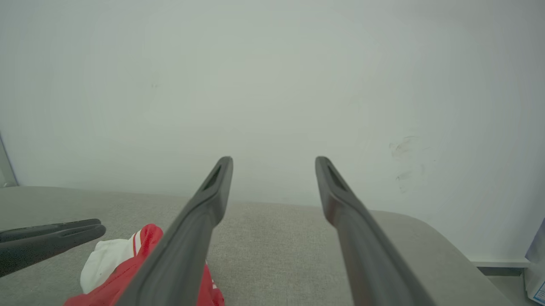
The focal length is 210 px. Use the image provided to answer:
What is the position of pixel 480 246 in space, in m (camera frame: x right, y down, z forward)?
(0.716, 0.330, 0.678)

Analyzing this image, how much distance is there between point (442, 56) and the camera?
53.3 centimetres

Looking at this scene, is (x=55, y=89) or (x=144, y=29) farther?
(x=55, y=89)

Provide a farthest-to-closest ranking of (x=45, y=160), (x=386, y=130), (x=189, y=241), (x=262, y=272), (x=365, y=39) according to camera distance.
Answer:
(x=45, y=160) → (x=386, y=130) → (x=365, y=39) → (x=262, y=272) → (x=189, y=241)

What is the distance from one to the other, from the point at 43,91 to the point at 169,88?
442 millimetres

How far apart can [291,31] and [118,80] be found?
52.1 cm

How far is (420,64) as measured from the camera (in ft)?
1.78

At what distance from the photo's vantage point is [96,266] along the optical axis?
276 mm

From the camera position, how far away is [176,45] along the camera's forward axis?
1.859ft

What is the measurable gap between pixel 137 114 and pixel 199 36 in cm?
30.1

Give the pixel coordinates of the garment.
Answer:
(110, 272)

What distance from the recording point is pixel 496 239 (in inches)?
26.31

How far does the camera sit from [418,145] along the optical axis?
0.60 m

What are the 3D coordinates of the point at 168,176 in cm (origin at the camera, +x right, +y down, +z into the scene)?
(-33.8, 8.3, 67.5)

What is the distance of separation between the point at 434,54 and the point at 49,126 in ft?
3.92

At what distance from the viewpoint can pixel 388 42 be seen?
0.53 meters

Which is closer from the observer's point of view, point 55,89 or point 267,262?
point 267,262

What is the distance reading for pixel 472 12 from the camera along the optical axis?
1.638 feet
